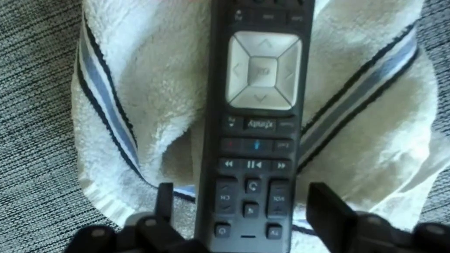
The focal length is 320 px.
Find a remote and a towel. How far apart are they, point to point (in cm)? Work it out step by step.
Remote: at (260, 27), depth ≈ 14.3 cm
Towel: at (374, 152), depth ≈ 15.8 cm
Offset across the image ≈ 8.2 cm
Depth offset = 15.8 - 14.3 = 1.5 cm
Total distance = √(offset across the image² + depth offset²) = √(8.2² + 1.5²) = 8.3 cm
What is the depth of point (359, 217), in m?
0.12
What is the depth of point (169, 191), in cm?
14.9
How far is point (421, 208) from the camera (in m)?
0.20
